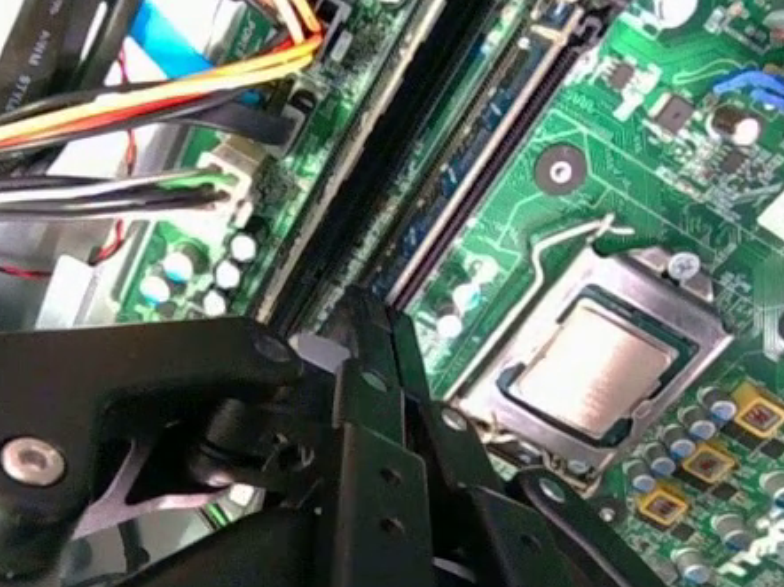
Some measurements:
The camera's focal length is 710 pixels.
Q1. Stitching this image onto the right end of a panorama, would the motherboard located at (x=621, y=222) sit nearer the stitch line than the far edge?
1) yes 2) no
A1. 2) no

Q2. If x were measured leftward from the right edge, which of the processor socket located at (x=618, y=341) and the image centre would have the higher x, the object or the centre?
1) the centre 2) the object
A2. 1) the centre

